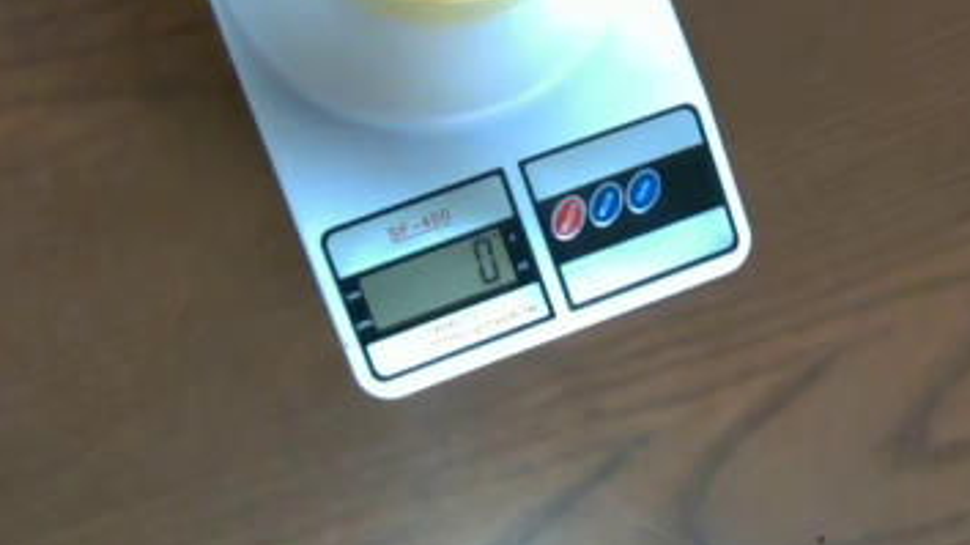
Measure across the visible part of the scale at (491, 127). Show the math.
True size ~ 15.0 cm
Edges: (271, 163), (672, 13)
Apparent size = sqrt((672 - 271)**2 + (163 - 13)**2) = 428 px
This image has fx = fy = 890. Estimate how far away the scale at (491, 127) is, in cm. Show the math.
Depth = focal length * true size / apparent size = 890 * 15.0 / 428 = 31.2 cm
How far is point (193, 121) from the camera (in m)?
0.321
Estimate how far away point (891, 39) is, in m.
0.348
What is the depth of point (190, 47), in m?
0.321
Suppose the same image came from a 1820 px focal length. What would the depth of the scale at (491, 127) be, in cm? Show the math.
Depth = focal length * true size / apparent size = 1820 * 15.0 / 428 = 63.8 cm
